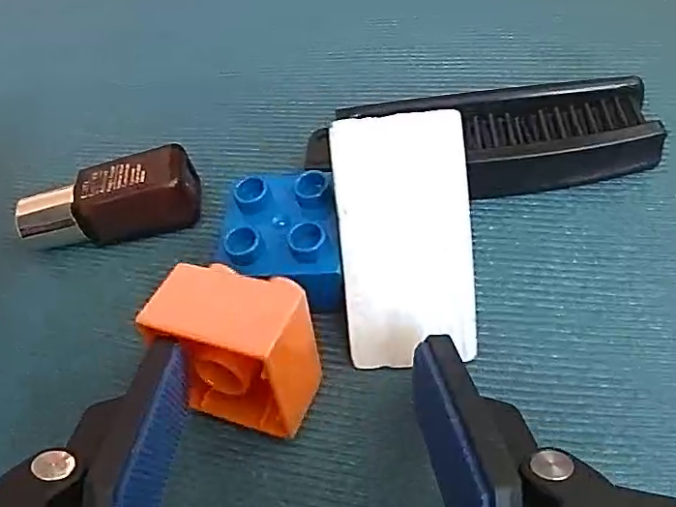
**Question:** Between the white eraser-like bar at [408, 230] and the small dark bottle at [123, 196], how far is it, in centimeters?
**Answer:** ~8.3 cm

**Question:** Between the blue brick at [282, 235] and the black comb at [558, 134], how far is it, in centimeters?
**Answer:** ~7.8 cm

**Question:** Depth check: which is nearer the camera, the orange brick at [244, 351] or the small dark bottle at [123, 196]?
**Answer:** The orange brick

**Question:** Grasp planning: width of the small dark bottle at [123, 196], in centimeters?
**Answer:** ~2.5 cm

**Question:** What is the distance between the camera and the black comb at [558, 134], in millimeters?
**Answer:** ~147 mm

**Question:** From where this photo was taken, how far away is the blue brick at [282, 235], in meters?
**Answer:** ~0.142 m

